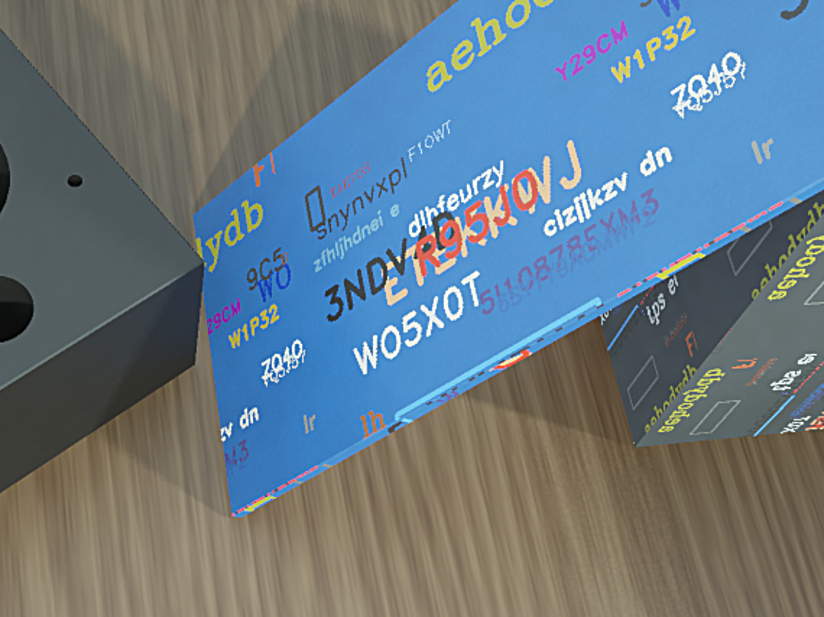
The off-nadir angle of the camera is 31 deg.
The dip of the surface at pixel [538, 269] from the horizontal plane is 56 deg.
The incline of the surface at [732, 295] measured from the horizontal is 90 deg.
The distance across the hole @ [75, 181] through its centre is 0.4 centimeters.
